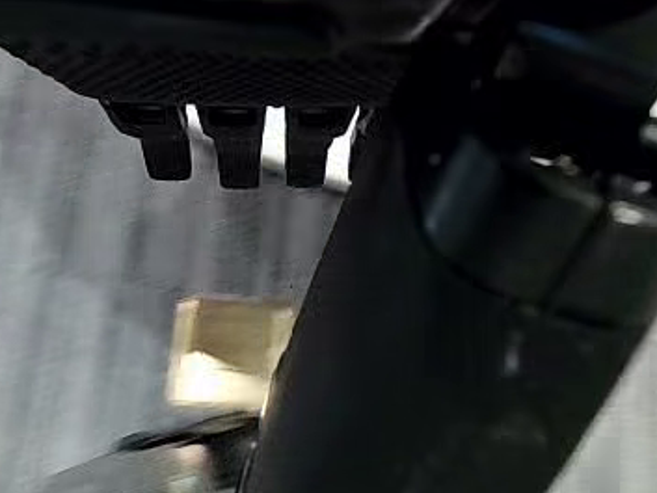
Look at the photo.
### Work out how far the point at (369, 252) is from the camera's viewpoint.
Around 55 mm.

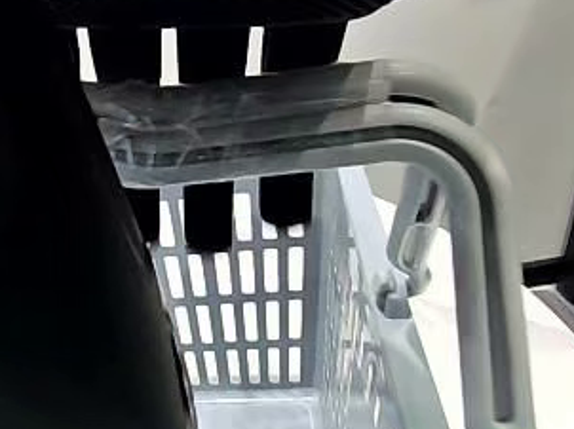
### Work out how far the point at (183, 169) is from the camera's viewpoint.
Around 95 mm.

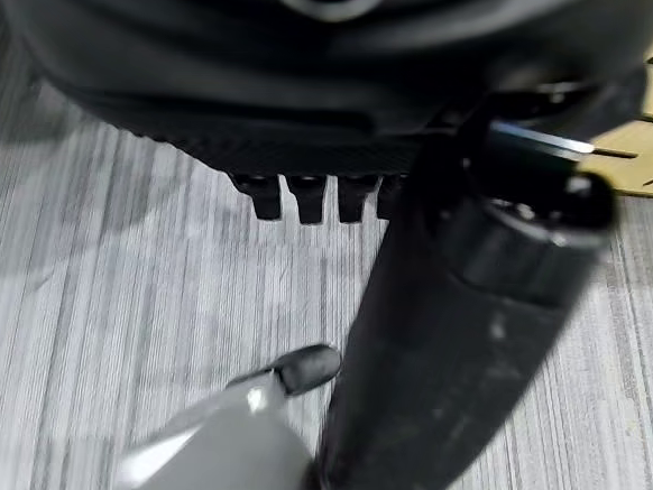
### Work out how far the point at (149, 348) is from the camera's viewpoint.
Around 567 mm.

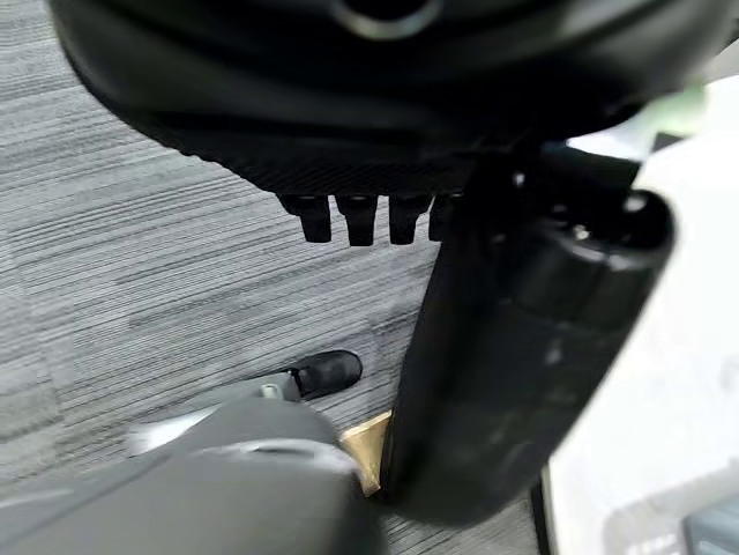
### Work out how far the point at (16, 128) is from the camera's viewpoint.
Around 574 mm.

